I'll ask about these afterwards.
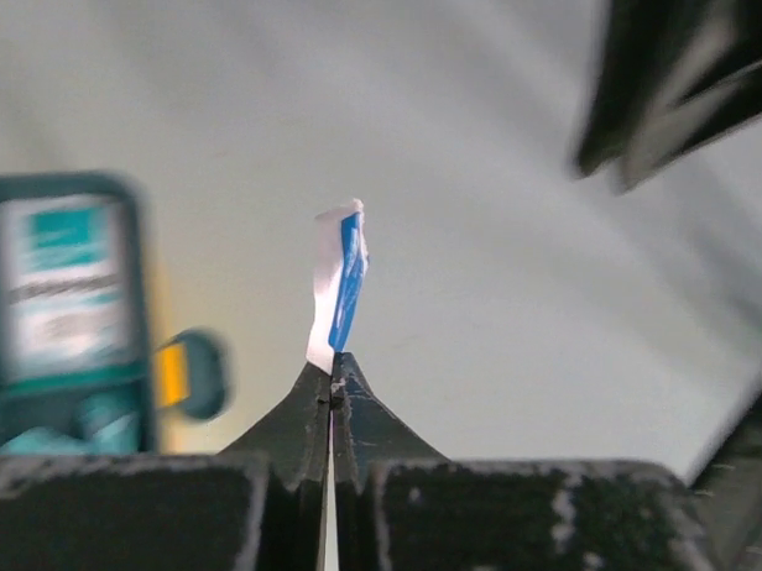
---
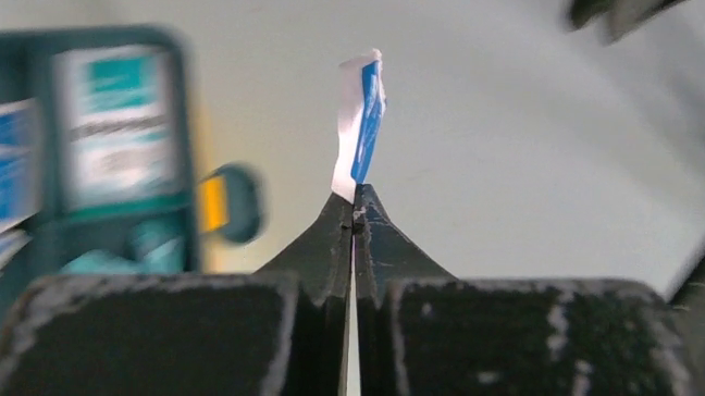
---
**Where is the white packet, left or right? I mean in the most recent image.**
left

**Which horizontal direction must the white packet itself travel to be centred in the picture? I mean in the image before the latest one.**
right

